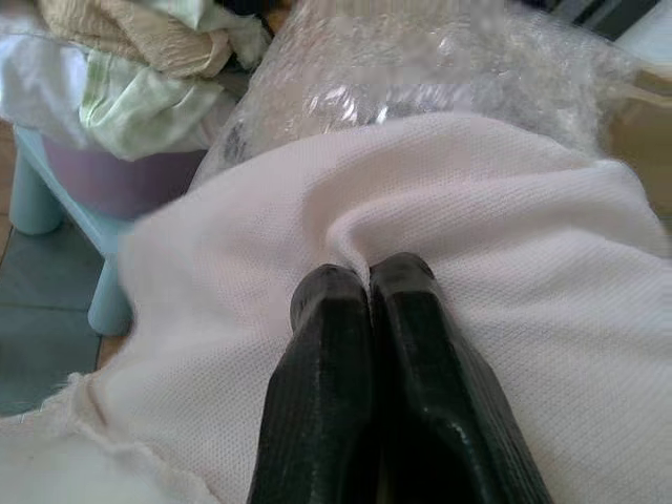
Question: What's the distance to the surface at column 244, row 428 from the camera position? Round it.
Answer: About 9 cm.

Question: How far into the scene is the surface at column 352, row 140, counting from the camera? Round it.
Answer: About 11 cm.

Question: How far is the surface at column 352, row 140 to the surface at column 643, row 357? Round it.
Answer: About 8 cm.

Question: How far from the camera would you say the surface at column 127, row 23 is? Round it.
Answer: About 34 cm.

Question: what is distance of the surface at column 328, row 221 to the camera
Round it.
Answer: About 10 cm.

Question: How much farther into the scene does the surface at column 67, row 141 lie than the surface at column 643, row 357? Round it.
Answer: About 33 cm.

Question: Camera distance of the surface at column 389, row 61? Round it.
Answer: About 13 cm.

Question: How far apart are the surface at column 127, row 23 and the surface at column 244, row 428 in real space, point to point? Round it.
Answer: About 37 cm.

